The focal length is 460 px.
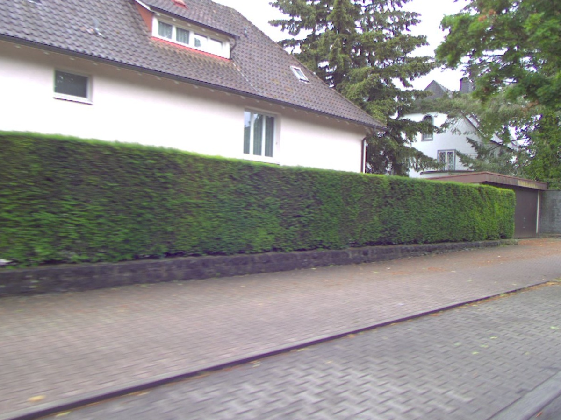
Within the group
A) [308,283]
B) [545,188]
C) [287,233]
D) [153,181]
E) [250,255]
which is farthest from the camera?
[545,188]

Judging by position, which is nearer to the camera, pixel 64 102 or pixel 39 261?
pixel 39 261

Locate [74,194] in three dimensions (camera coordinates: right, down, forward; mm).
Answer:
(-3029, -216, 6647)

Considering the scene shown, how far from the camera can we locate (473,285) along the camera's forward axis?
8524mm

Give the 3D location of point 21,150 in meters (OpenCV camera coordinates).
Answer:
(-3.55, -0.79, 6.15)

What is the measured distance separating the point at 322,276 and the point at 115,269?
12.5 feet

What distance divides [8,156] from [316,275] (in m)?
5.58

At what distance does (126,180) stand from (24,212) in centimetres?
157

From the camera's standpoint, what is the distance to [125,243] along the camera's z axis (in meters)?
7.19

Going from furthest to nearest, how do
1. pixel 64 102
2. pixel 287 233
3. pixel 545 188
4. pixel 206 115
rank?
1. pixel 545 188
2. pixel 206 115
3. pixel 64 102
4. pixel 287 233

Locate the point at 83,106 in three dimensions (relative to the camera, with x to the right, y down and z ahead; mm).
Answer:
(-5324, -2703, 12212)

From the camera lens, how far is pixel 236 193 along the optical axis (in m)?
8.70

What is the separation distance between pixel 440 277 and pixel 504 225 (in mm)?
9409

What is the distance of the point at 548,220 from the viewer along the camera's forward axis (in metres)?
25.3

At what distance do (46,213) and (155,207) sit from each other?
1.71 meters

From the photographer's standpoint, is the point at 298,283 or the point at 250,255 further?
the point at 250,255

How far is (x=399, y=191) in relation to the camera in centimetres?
1255

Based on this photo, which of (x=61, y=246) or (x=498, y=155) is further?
(x=498, y=155)

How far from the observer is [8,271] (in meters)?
5.91

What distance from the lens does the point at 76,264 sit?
22.1 ft

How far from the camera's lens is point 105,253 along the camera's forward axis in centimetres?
705

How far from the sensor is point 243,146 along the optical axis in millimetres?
16054

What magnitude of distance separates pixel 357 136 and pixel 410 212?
27.1ft
